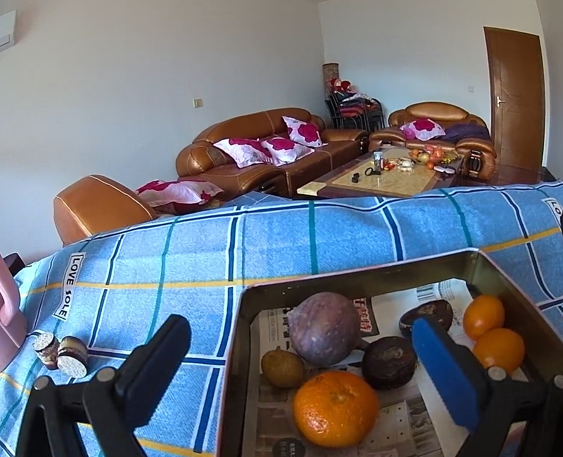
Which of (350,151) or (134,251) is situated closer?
(134,251)

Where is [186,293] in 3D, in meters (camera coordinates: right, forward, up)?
(-0.093, 0.246, -0.062)

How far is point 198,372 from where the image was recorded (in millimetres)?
180

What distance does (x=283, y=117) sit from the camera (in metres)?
2.915

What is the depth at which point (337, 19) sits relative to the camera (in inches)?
131.78

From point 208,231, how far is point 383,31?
4407mm

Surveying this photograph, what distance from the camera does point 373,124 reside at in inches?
137.54

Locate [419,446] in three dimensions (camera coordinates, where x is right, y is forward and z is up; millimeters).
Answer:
(76, 99, -123)

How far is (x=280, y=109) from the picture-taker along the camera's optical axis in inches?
118.57

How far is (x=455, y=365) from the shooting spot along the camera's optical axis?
0.215ft

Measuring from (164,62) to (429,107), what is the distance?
10.569 ft

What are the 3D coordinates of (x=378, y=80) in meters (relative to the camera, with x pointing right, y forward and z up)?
(1.434, 3.476, 2.303)

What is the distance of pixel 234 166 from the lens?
2129 millimetres

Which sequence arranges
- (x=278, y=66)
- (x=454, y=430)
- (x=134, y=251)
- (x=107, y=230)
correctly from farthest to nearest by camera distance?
(x=278, y=66), (x=107, y=230), (x=134, y=251), (x=454, y=430)

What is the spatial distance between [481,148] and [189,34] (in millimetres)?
3299

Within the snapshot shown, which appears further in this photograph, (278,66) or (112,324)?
(278,66)

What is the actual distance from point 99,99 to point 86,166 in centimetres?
56.1

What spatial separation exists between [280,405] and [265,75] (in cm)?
348.0

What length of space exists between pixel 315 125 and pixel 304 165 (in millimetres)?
1338

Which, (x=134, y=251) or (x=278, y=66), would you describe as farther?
(x=278, y=66)

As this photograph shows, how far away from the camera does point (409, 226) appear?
0.239m

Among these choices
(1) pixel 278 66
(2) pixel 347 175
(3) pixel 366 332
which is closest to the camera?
(3) pixel 366 332

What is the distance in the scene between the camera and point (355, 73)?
363.8 centimetres
